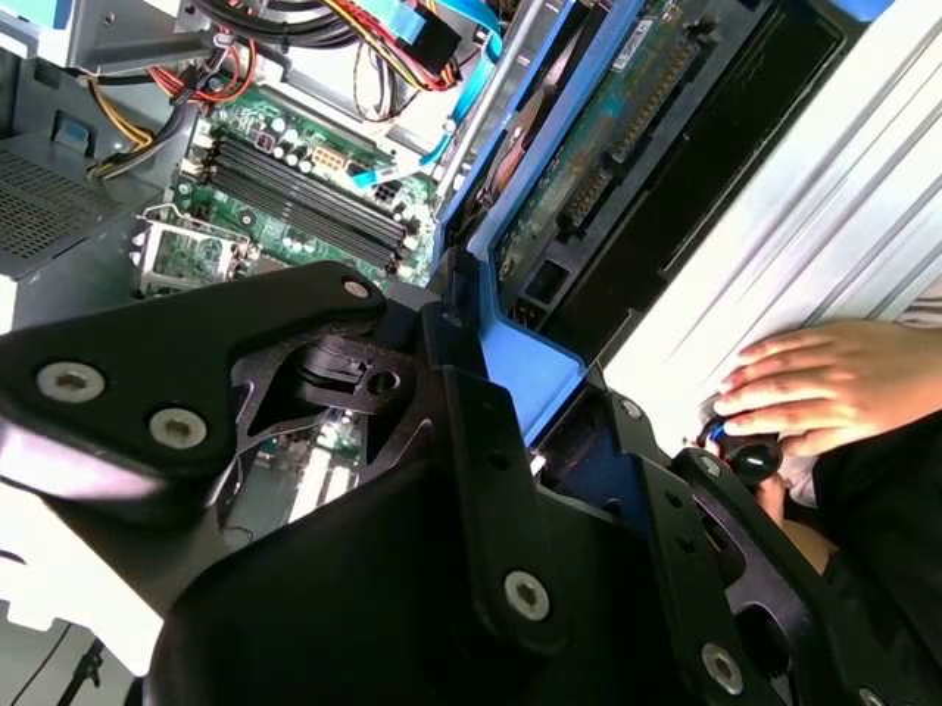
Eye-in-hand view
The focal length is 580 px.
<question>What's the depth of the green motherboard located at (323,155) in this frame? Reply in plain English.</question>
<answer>The picture puts the green motherboard located at (323,155) at a depth of 363 mm.</answer>
